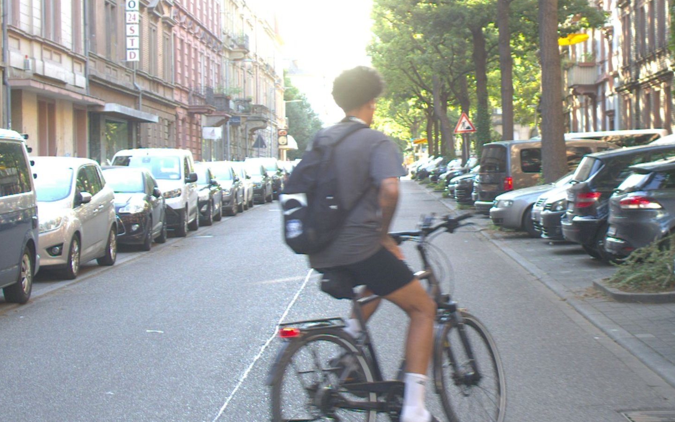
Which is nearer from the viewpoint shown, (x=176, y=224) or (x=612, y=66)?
(x=176, y=224)

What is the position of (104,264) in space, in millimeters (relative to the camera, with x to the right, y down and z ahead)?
(-3460, 784, 23707)

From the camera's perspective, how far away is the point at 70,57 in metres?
45.9

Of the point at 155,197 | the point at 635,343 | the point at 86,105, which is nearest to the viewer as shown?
the point at 635,343

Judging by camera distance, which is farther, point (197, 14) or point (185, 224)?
point (197, 14)

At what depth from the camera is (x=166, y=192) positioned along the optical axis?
28.7 meters

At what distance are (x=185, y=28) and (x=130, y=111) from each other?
17.9 metres

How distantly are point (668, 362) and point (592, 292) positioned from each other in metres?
5.61

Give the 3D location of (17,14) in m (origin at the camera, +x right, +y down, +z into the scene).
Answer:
(-8.02, -4.90, 40.00)

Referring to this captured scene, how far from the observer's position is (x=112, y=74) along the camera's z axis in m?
51.8

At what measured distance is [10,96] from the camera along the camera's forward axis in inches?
1557

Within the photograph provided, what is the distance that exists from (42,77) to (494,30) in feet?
69.1

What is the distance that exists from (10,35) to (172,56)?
28167 millimetres

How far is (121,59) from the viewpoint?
2157 inches

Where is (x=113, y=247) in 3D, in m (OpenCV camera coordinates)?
(-3.33, 0.54, 23.81)

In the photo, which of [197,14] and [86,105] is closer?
[86,105]

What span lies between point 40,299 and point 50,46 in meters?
26.2

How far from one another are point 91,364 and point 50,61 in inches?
1257

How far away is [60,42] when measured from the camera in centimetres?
4445

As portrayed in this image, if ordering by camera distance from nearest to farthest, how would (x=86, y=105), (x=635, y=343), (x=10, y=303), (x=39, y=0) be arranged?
(x=635, y=343) < (x=10, y=303) < (x=39, y=0) < (x=86, y=105)

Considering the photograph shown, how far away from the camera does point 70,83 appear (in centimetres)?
4337

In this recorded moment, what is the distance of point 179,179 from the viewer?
32.6 meters

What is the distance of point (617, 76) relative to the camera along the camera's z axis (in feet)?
242
